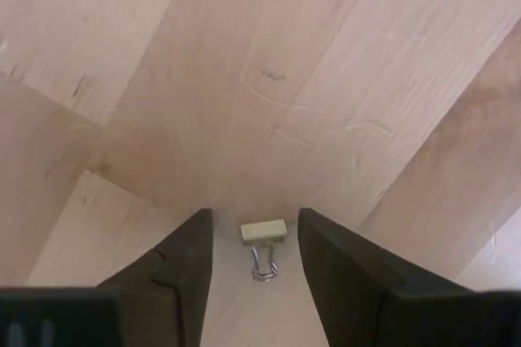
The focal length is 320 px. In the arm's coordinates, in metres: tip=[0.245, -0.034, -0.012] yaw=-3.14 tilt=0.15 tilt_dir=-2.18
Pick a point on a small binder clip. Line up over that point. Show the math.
Small binder clip: at (263, 244)
Going straight down, the gripper lands at: (250, 227)
Error right in the image: about 0.005 m
Error up in the image: about -0.006 m
Image right, in the arm's axes = (cos(yaw), sin(yaw)) = (cos(-3.14), sin(-3.14)) = (-1.000, -0.002)
Image up, in the arm's axes = (-sin(yaw), cos(yaw)) = (0.002, -1.000)
Move = error right * image right + error up * image up = 0.005 * (-1.000, -0.002) + (-0.006) * (0.002, -1.000) = (-0.005, 0.006) m
Target = tip + move = (0.245, -0.034) + (-0.005, 0.006) = (0.240, -0.028) m
Length of the move = sqrt((-0.005)^2 + 0.006^2) = 0.008 m
Lined up before the move (within 0.02 m)? 0.008 < 0.02, so yes
